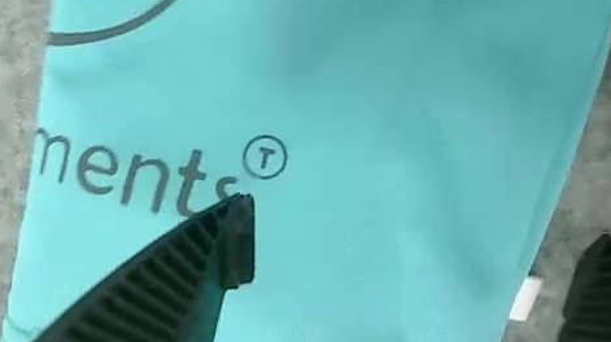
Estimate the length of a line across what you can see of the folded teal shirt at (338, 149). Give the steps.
Real size: about 15.8 cm
Edges: (39, 105), (562, 183)
Size in pixels = sqrt((562 - 39)^2 + (183 - 105)^2) = 529 px
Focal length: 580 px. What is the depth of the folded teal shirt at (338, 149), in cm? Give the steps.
Distance = focal length * real size / size in pixels = 580 * 15.8 / 529 = 17.3 cm
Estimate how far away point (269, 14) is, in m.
0.168
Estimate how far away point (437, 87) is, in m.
0.162
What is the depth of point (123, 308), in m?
0.094
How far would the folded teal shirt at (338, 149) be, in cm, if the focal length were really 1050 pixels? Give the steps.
Distance = focal length * real size / size in pixels = 1050 * 15.8 / 529 = 31.4 cm
